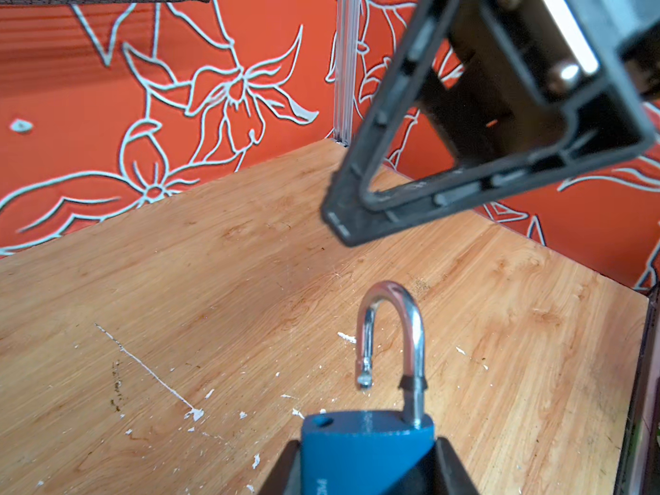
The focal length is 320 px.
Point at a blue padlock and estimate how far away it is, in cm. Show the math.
Pixel: (364, 451)
Edges: (303, 424), (433, 424)
Span in pixels = 433 - 303 = 130 px
True span ≈ 3.6 cm
Depth = focal length · true span / span in pixels = 320 · 3.6 / 130 = 8.9 cm
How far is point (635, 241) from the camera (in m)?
0.541
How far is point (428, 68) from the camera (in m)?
0.082
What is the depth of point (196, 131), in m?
0.568
